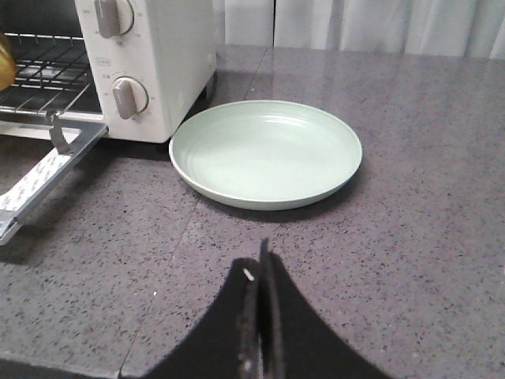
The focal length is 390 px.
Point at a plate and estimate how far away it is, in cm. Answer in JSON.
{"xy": [256, 154], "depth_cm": 42.8}
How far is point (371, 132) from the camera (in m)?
0.48
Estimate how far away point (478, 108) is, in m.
0.53
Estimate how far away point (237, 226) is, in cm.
34.0
